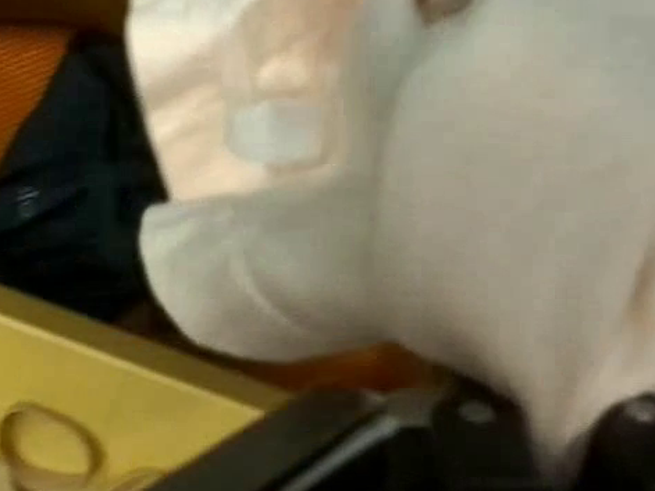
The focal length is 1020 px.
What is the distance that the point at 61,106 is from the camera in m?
0.688

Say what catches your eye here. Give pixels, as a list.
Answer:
- garment (541, 155)

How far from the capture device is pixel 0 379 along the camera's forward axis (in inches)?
17.35

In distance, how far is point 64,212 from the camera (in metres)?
0.682

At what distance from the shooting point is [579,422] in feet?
0.443

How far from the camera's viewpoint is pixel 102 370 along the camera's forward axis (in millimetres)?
433

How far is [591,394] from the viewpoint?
0.134 m

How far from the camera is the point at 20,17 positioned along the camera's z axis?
68.8 cm

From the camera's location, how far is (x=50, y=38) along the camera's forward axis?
0.714 meters
